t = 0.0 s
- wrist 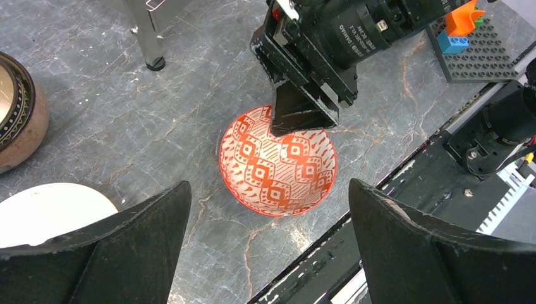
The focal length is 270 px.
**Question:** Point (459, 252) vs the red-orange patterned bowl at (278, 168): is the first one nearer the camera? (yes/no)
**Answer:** yes

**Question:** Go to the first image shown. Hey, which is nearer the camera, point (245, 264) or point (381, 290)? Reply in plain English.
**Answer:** point (381, 290)

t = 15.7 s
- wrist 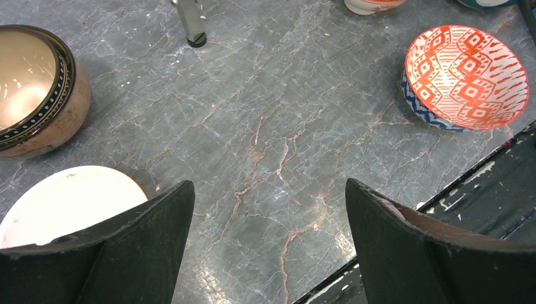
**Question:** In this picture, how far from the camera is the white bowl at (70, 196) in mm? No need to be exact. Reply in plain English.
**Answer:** Approximately 224 mm.

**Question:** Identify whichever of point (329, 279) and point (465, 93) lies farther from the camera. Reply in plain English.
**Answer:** Point (465, 93) is the more distant one.

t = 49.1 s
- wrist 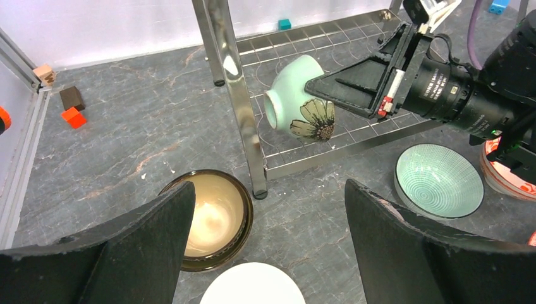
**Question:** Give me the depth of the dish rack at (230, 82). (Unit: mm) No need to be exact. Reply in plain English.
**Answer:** That's 269 mm.

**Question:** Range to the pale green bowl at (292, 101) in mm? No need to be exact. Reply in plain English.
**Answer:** About 330 mm from the camera.

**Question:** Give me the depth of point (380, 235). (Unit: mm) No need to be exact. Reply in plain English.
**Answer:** About 99 mm from the camera.

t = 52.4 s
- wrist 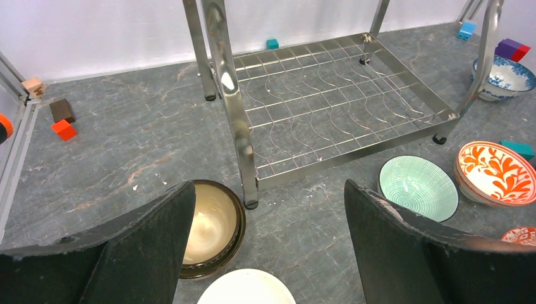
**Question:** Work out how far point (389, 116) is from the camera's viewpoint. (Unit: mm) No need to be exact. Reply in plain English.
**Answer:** Depth: 556 mm.

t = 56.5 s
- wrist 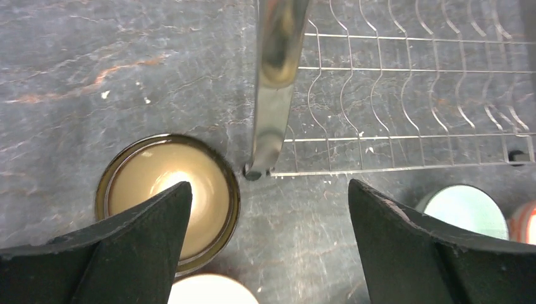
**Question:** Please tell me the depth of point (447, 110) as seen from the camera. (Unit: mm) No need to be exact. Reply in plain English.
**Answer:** Close to 383 mm.

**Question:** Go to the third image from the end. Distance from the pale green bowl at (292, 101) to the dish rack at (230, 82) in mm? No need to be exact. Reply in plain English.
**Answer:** I'd say 89 mm.

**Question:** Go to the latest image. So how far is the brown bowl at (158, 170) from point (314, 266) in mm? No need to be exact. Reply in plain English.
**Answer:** Somewhere around 210 mm.

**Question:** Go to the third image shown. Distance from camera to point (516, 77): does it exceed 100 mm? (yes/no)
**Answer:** yes

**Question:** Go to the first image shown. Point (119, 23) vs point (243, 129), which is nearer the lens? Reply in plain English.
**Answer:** Point (243, 129) is the nearer one.

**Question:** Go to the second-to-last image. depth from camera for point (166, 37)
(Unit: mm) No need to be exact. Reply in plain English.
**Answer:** The depth is 624 mm.

